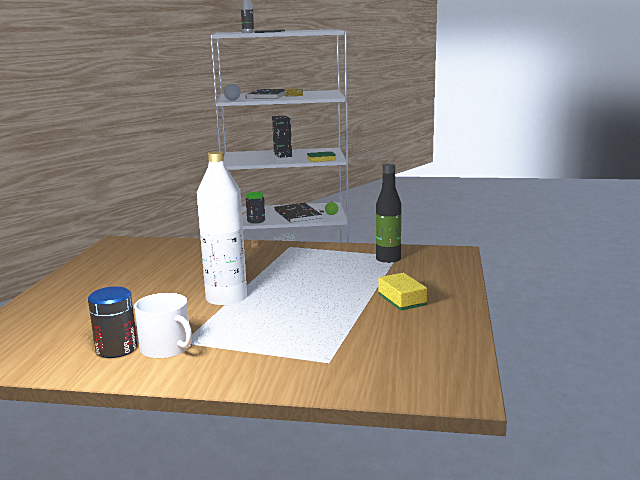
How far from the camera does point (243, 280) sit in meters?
1.433

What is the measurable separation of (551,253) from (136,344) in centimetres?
325.4

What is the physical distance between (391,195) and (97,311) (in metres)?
0.722

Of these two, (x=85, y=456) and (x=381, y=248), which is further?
(x=85, y=456)

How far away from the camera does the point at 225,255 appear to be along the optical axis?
1.388 metres

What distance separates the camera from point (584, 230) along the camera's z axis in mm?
4413

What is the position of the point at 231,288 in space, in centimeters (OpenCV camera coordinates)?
(-18.3, 10.0, 141.4)

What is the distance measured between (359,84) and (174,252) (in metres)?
3.961

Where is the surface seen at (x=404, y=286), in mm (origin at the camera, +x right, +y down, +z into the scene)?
(172, 94, 1391)

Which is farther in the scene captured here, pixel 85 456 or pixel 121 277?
pixel 85 456

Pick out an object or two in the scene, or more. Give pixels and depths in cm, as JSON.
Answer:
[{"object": "mug", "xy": [163, 326], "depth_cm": 119.0}, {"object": "sponge", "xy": [402, 291], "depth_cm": 136.6}]

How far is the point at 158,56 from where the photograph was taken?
13.051 feet

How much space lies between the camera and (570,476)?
211.3 cm

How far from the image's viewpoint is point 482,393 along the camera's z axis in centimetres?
107.1

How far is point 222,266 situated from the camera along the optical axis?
54.90 inches

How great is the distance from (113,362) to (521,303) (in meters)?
2.544

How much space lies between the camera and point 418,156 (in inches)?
247.62
